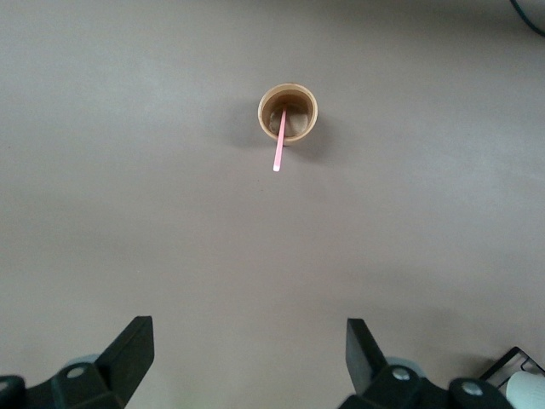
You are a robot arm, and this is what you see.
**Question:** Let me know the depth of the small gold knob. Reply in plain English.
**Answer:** I don't see any small gold knob in this image.

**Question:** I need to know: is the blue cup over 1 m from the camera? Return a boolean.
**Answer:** I don't see the blue cup anywhere in the frame.

**Question:** From the camera's viewpoint, is pixel x=134, y=13 closer in than the chopstick? Return a boolean.
**Answer:** false

